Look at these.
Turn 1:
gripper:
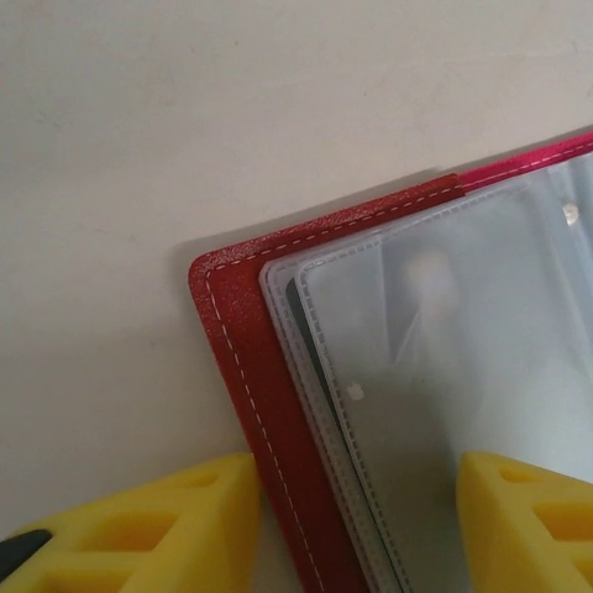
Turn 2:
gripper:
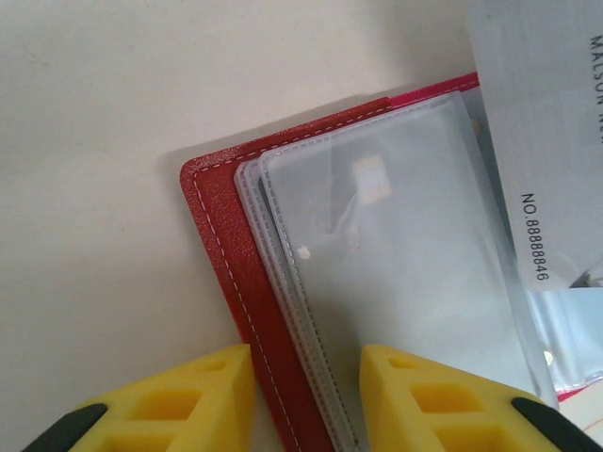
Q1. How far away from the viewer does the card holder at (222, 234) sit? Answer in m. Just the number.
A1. 0.095

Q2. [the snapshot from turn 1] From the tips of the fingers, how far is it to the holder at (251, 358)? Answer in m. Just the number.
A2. 0.031

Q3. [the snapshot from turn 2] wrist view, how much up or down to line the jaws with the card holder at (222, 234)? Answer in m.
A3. 0.029 up

